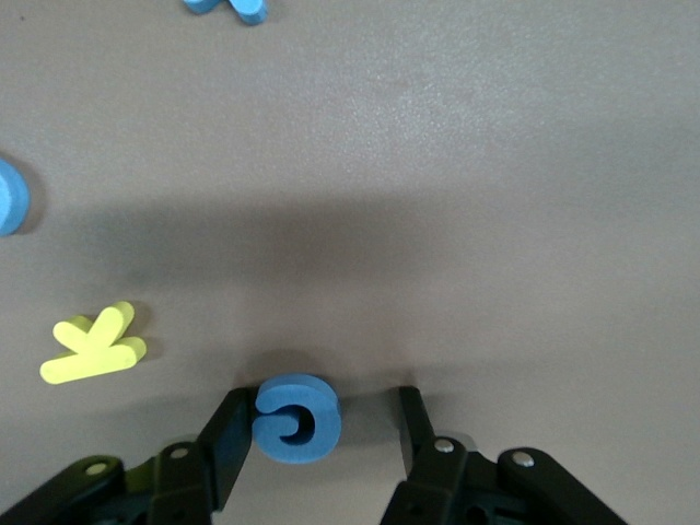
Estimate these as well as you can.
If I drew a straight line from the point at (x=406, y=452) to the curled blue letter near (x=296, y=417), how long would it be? 1.6 in.
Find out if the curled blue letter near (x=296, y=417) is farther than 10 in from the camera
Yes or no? No.
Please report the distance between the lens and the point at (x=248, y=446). 6.1 in.
